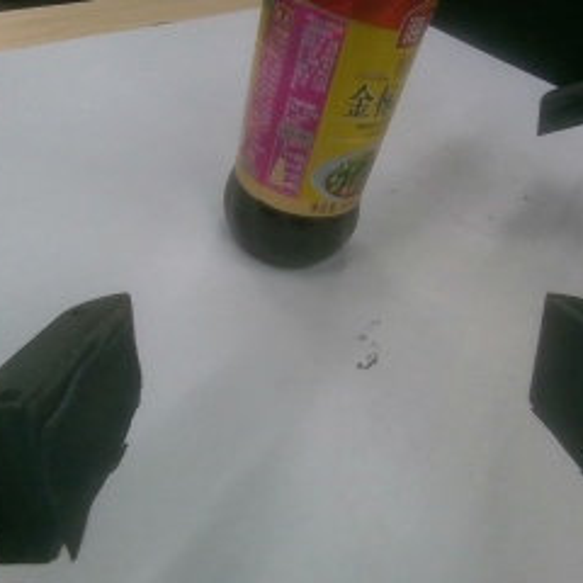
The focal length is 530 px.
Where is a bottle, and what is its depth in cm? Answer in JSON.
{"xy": [336, 44], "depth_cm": 17.9}
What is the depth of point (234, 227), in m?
0.248
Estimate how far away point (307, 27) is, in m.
0.178
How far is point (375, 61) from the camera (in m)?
0.184
